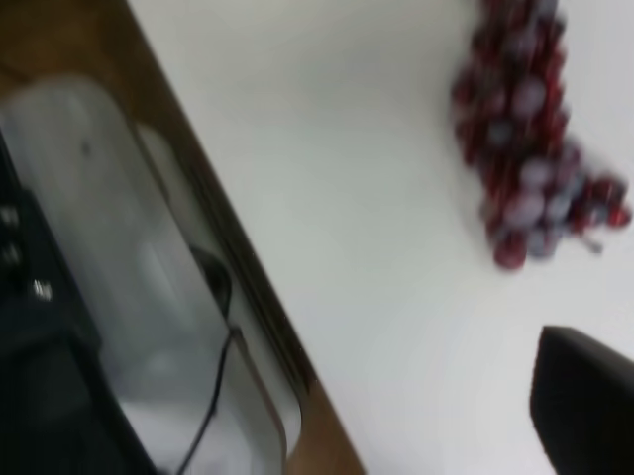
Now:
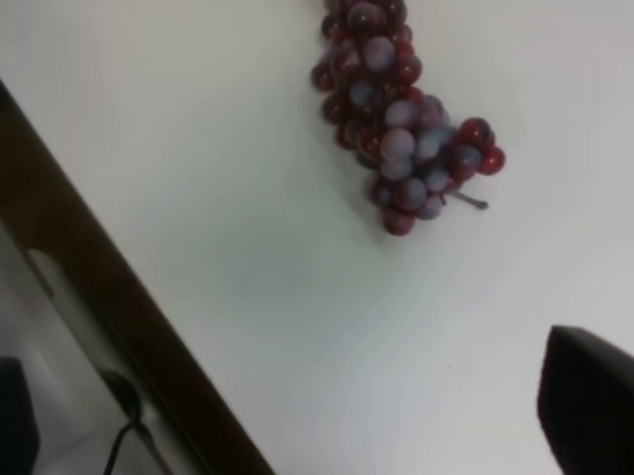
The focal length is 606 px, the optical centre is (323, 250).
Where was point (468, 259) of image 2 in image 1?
[568, 301]
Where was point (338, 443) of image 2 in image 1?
[408, 439]
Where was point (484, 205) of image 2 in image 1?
[600, 249]
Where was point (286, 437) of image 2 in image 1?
[365, 424]
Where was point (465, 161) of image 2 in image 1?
[591, 216]
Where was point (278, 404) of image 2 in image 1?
[363, 395]
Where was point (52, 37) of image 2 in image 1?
out of view
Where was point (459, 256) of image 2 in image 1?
[560, 296]
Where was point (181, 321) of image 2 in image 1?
[292, 304]
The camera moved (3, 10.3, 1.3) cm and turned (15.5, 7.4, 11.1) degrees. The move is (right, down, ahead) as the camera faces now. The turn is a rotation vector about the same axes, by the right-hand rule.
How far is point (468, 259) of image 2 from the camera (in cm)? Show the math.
Same point in image 1: (568, 301)
Lens distortion: small
Corrected for the turn = (568, 301) rotated by (-15.5, -7.4, -11.1) degrees = (512, 425)
Disparity in y = 425 - 259 = 166 px
Pixels from centre = 425 - 250 = 175 px
Depth = (focal length · move down - pixels from centre · move ahead) / disparity = (606 · 10.3 - 175 · 1.3) / 166 = (6241.8 - 227.5) / 166 = 6014.3 / 166 = 36.2 cm
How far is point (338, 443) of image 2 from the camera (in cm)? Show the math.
Same point in image 1: (408, 439)
Lens distortion: small
Corrected for the turn = (408, 439) rotated by (-15.5, -7.4, -11.1) degrees = (391, 620)
Disparity in y = 620 - 443 = 177 px
Pixels from centre = 620 - 250 = 370 px
Depth = (focal length · move down - pixels from centre · move ahead) / disparity = (606 · 10.3 - 370 · 1.3) / 177 = (6241.8 - 481) / 177 = 5760.8 / 177 = 32.5 cm
